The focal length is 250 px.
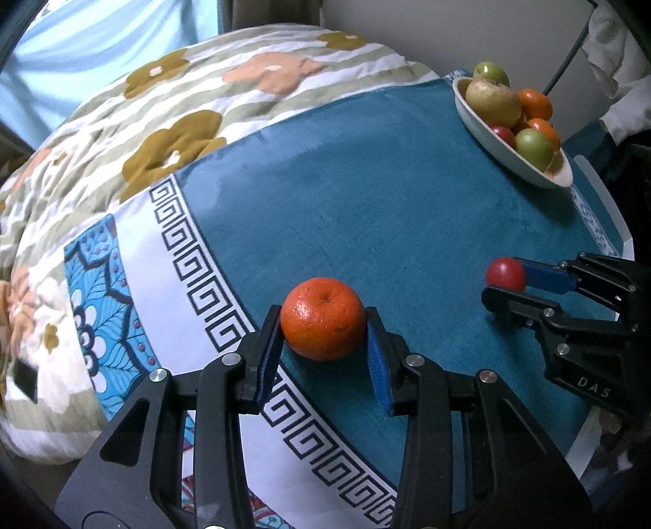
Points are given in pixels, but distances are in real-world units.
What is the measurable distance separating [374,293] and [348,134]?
137 millimetres

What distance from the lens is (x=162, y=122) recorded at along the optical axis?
1.461 feet

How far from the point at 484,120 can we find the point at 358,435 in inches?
11.96

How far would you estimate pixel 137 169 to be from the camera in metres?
0.397

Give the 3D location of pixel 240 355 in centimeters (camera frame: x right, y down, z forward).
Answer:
(-2.9, 3.6, 7.6)

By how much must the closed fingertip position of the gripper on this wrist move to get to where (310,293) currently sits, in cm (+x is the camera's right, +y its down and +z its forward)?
(-0.6, -1.6, -2.9)

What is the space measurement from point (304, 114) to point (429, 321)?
7.88 inches

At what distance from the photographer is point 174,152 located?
41.7 centimetres

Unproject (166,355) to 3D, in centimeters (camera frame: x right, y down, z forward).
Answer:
(-9.0, 6.1, 11.1)

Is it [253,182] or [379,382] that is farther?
[253,182]

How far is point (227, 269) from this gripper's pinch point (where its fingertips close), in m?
0.062

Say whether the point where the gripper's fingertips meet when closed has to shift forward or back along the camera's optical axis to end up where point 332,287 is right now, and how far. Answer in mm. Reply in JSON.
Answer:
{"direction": "back", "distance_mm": 26}

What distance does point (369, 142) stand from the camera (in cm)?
19.8

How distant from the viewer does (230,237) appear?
0.148 metres

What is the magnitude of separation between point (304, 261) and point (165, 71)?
91.4cm

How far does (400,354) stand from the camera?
0.080 m

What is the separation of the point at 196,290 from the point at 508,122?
32.5 cm

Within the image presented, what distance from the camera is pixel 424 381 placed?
0.064 metres

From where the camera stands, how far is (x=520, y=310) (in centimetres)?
10.5

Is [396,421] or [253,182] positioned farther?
[253,182]

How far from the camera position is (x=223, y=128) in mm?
445

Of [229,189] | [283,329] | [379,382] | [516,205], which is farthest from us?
[516,205]

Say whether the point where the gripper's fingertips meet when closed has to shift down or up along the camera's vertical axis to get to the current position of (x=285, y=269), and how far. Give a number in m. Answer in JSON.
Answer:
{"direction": "up", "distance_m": 0.022}

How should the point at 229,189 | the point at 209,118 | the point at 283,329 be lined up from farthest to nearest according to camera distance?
1. the point at 209,118
2. the point at 229,189
3. the point at 283,329

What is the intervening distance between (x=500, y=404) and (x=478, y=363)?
0.301 ft

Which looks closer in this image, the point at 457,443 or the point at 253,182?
the point at 457,443

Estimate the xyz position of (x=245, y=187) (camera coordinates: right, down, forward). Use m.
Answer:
(-0.056, -0.042, 0.166)
